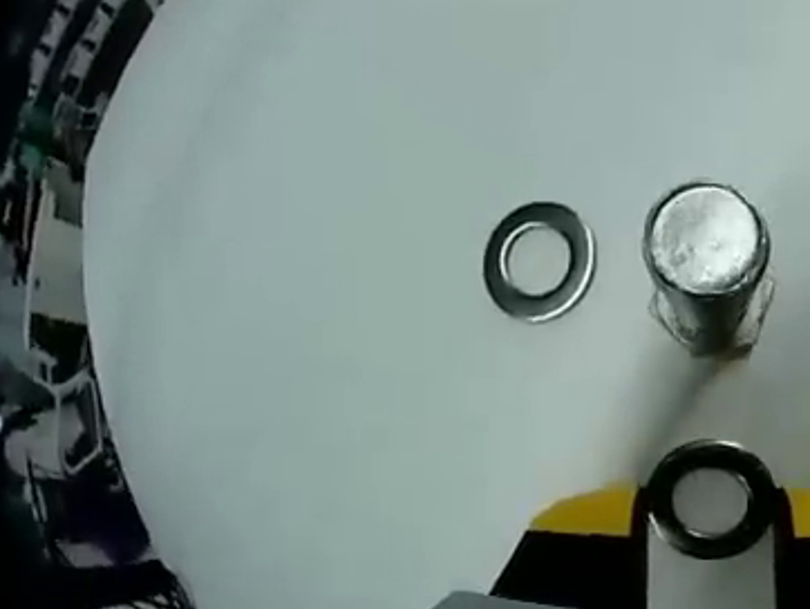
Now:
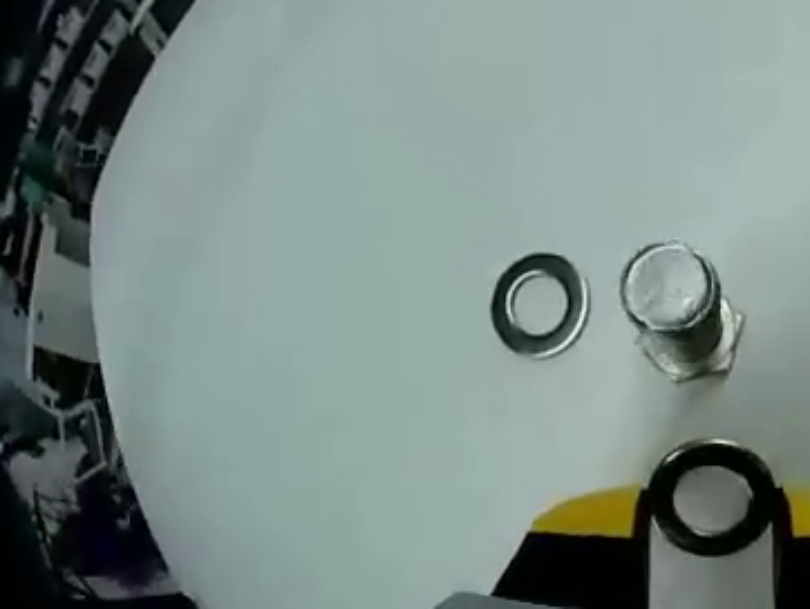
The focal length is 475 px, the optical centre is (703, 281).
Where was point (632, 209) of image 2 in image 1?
[648, 156]
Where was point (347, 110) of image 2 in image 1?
[341, 50]
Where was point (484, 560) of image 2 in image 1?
[468, 545]
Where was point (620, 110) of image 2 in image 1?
[639, 50]
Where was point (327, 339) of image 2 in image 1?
[306, 295]
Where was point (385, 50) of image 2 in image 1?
out of view
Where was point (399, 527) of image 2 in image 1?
[377, 504]
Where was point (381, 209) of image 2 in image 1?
[369, 153]
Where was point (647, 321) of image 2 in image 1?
[678, 279]
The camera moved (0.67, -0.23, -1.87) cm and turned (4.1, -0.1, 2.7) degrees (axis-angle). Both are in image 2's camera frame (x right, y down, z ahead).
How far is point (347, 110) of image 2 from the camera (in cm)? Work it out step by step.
Same point in image 1: (341, 50)
Lens distortion: too large to triangulate
Depth by eye ~ 18.8 cm
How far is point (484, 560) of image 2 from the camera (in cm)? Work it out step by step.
Same point in image 1: (468, 545)
Lens distortion: too large to triangulate
Depth by eye ~ 13.7 cm
